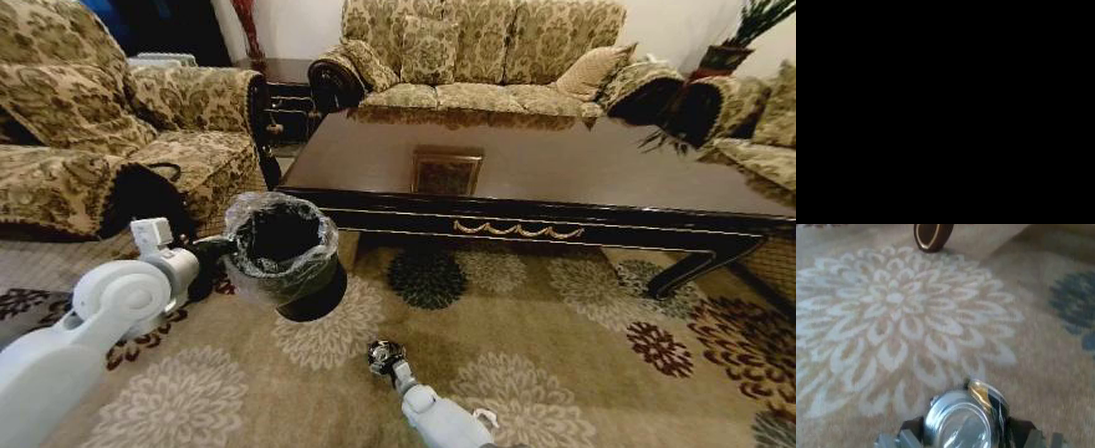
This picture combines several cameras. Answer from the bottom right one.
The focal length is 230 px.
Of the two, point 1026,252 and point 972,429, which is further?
point 1026,252

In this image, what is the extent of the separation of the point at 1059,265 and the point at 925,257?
33.5 cm

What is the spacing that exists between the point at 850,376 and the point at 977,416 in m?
0.18

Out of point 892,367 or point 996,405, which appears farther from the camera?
point 892,367

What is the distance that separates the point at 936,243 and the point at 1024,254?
23.5 centimetres

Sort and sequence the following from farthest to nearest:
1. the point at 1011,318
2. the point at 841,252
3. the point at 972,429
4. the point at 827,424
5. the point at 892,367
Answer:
the point at 841,252 > the point at 1011,318 > the point at 892,367 > the point at 827,424 > the point at 972,429

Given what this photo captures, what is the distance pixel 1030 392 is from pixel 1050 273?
0.33 meters

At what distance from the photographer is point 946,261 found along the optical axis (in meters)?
0.56

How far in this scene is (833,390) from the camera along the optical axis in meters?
0.27

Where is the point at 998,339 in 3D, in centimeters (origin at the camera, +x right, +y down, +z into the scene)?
(8.1, 0.4, 35.3)

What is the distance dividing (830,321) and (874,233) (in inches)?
14.12

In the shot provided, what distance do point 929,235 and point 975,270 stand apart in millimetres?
137

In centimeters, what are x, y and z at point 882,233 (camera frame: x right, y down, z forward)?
(-17.9, -22.0, 67.7)

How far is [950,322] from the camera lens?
379mm

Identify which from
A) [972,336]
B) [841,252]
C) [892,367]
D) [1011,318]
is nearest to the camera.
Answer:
[892,367]

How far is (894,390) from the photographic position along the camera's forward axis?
0.28 metres

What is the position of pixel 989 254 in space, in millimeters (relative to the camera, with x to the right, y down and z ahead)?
(112, -157, 598)

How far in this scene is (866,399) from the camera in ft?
0.87

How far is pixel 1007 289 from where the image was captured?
467mm

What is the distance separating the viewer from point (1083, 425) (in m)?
0.25

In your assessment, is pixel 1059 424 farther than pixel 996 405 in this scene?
Yes

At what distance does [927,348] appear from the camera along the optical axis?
331 mm

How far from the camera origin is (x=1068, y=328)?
0.38m
